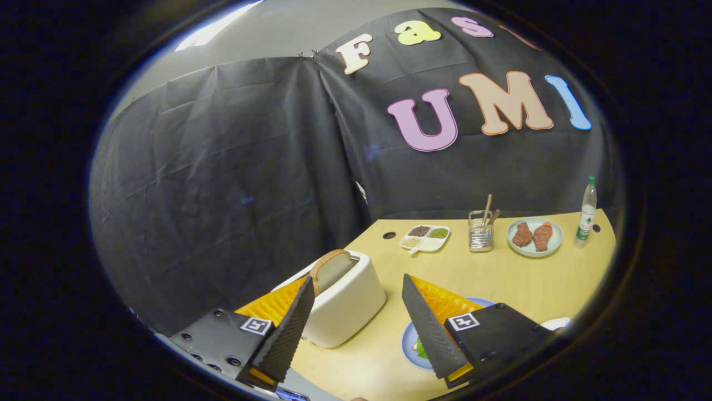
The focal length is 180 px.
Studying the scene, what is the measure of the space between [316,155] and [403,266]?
2.608 ft

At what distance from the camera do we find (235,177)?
0.662 m

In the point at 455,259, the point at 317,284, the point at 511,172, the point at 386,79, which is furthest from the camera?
the point at 386,79

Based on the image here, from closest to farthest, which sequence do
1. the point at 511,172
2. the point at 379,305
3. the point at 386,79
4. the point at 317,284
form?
the point at 317,284 < the point at 379,305 < the point at 511,172 < the point at 386,79

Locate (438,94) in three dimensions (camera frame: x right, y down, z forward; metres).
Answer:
(0.367, -0.611, 0.646)

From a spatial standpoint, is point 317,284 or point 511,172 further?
point 511,172

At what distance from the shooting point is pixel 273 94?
75.3 cm

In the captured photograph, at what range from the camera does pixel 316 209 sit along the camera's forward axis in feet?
3.122

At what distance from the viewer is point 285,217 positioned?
83.4 cm

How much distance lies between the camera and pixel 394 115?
2.815 feet

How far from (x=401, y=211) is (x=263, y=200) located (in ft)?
2.470

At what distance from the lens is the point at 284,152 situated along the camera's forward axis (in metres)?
0.832

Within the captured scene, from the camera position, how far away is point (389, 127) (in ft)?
2.992

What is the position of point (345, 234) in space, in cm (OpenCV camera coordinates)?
(-9.1, 18.5, 106.7)

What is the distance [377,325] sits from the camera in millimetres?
338

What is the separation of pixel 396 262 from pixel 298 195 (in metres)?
0.603

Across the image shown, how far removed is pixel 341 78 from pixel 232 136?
821 mm

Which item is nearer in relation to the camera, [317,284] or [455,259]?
[317,284]

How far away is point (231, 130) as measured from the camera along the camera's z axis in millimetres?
620

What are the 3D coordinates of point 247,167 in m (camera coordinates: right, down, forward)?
(-0.521, -0.208, 0.701)

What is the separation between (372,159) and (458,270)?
83.6 cm

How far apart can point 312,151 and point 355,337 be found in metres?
0.984

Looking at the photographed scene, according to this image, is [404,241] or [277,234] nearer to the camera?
[404,241]
